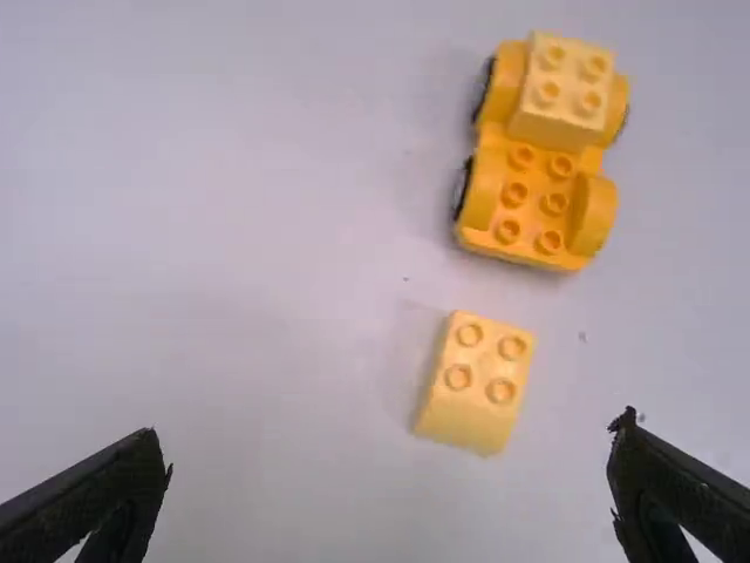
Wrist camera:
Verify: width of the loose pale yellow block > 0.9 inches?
Yes.
